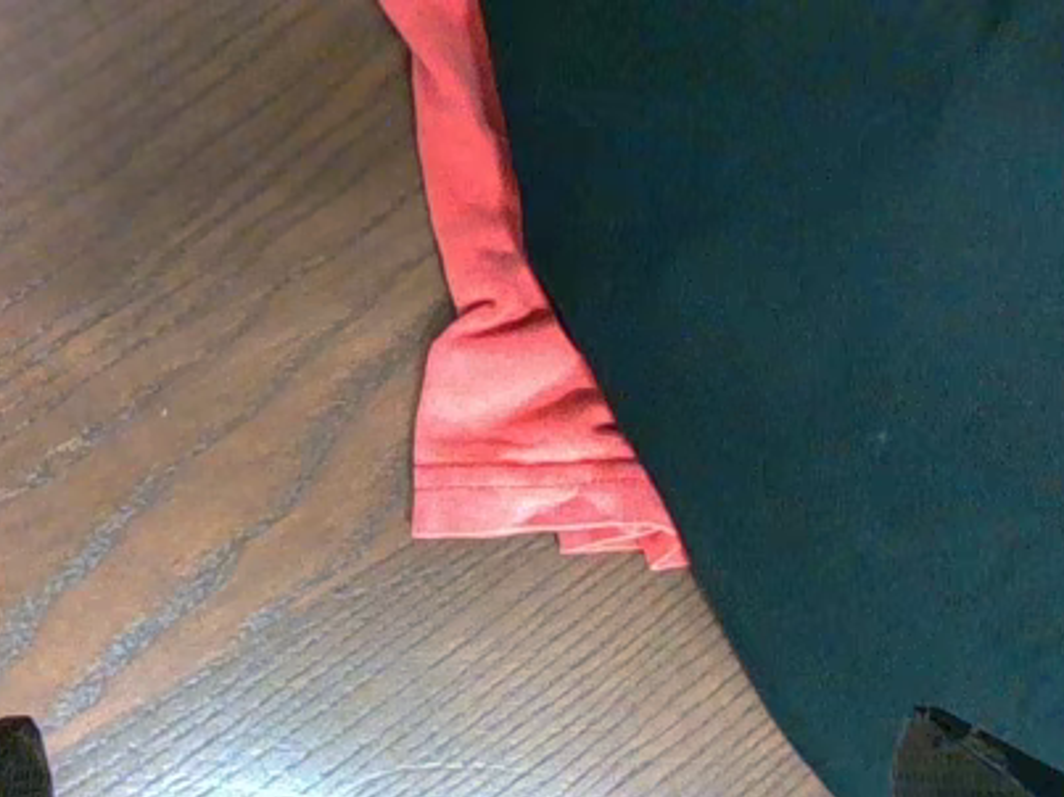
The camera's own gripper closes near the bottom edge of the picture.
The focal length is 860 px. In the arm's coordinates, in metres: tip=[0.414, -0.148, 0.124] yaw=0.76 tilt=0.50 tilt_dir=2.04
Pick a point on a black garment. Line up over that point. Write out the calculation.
Black garment: pixel (920, 223)
Going straight down, the gripper lands at: (388, 628)
Offset right in the picture ≈ 0.148 m
Offset up in the picture ≈ 0.112 m
Picture right, in the arm's axes = (cos(yaw), sin(yaw)) = (cos(0.76), sin(0.76)) = (0.725, 0.689)
Picture up, in the arm's axes = (-sin(yaw), cos(yaw)) = (-0.689, 0.725)
Move = offset right × picture right + offset up × picture up = 0.148 × (0.725, 0.689) + 0.112 × (-0.689, 0.725) = (0.030, 0.183) m
New position = tip + move = (0.414, -0.148) + (0.030, 0.183) = (0.444, 0.035) m
Distance to move = √(0.030² + 0.183²) = 0.185 m
Already lined up (within 0.02 m)? 0.185 ≥ 0.02, so no
